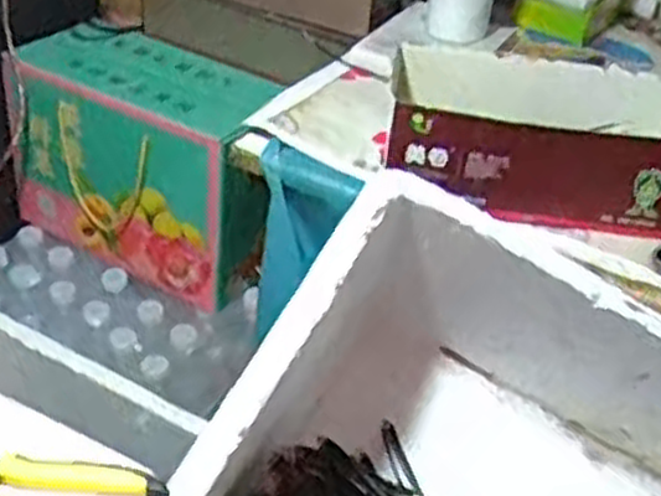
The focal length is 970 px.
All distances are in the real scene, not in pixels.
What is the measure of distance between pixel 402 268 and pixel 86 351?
430 mm

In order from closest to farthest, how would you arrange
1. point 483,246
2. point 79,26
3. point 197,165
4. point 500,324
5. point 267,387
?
point 267,387 → point 483,246 → point 500,324 → point 197,165 → point 79,26

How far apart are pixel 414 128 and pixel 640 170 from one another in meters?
0.181

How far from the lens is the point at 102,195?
1.148m

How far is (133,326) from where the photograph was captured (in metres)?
1.113

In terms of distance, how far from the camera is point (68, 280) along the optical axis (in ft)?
3.883

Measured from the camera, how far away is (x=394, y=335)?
84.7 cm

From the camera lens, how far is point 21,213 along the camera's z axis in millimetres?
1238

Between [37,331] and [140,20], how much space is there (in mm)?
403

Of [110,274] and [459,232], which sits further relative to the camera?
[110,274]

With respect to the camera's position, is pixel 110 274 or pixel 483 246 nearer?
pixel 483 246

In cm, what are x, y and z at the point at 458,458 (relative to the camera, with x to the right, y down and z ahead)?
(11.2, 18.4, 85.2)

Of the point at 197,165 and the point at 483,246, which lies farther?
the point at 197,165

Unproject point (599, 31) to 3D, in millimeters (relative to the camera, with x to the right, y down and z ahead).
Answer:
(306, -246, 1094)

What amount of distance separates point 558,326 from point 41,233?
74.0 centimetres

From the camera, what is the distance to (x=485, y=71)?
829 mm

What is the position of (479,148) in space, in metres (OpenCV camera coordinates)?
(0.118, -0.079, 0.765)

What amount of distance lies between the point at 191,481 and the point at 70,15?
2.499 feet

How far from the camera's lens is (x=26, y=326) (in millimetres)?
1097

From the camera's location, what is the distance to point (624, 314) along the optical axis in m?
0.687

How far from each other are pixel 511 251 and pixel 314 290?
0.145 m

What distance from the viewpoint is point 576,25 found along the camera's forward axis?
3.517 feet

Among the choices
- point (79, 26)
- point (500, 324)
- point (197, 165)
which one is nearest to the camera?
point (500, 324)
